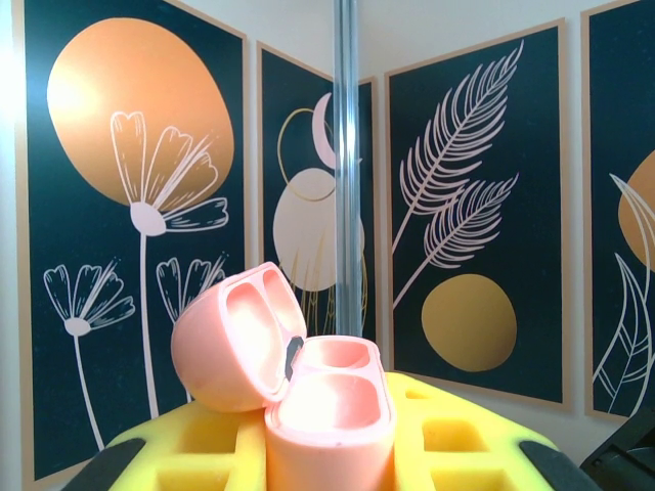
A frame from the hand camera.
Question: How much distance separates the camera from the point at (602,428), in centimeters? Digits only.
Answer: 62

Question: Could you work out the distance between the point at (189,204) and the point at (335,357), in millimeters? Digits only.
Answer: 556

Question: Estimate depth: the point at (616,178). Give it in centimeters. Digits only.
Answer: 60

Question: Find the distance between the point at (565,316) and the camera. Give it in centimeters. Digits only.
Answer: 65

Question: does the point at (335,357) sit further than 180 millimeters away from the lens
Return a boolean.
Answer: False

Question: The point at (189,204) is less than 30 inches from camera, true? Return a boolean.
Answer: True

